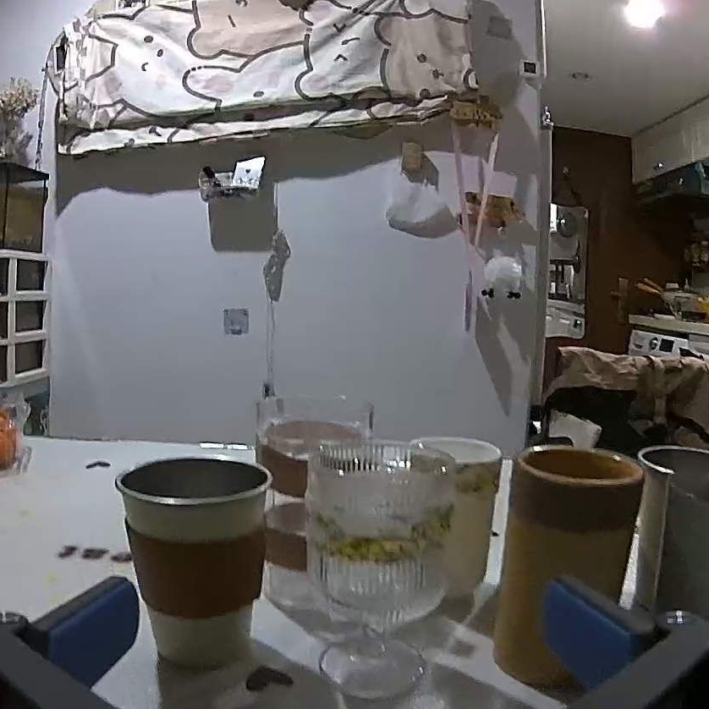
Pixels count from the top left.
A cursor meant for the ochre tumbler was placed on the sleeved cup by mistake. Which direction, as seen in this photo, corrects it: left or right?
Right
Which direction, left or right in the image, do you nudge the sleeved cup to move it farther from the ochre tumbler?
Left
